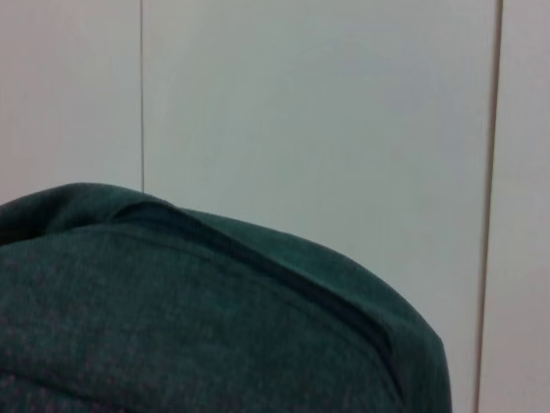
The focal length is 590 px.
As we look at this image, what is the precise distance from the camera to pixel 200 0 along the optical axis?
1.576 ft

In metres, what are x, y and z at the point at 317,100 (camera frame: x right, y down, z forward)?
(0.029, -0.073, 0.409)

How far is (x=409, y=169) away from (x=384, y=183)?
0.020m

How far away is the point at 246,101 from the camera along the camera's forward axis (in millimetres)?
456

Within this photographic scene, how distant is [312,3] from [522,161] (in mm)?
181

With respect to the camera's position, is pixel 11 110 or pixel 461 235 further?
pixel 11 110

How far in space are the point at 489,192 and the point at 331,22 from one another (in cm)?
15.6

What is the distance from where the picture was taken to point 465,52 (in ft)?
1.098

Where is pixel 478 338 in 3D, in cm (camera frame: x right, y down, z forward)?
(11.6, 7.5, 34.1)

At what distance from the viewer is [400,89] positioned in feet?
1.197

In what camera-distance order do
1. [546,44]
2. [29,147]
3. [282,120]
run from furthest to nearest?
[29,147]
[282,120]
[546,44]

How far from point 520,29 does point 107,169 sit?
41.2 centimetres

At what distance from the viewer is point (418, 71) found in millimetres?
356

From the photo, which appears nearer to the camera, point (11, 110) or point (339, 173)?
point (339, 173)

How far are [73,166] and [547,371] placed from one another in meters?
0.499

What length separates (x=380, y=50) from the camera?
0.372 metres

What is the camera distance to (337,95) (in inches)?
15.64

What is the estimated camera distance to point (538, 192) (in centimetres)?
30.8

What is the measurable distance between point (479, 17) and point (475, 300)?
0.159 metres

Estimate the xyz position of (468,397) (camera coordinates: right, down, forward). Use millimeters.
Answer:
(112, 111, 348)

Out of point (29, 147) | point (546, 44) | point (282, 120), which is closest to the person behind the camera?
point (546, 44)

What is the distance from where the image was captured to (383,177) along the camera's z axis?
0.378 m

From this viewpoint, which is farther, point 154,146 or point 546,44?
point 154,146
